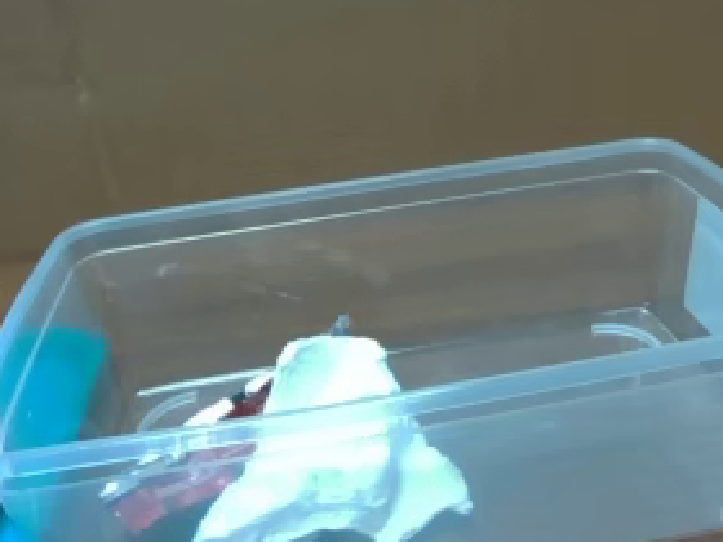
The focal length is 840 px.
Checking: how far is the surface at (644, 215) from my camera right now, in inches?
17.2 inches
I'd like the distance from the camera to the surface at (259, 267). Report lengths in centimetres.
43.6 centimetres
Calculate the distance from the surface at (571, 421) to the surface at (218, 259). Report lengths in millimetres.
216 millimetres
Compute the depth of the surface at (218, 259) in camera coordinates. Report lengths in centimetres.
43.1 centimetres
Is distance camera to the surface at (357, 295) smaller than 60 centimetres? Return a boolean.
true
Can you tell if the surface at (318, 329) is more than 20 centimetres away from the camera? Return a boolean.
true
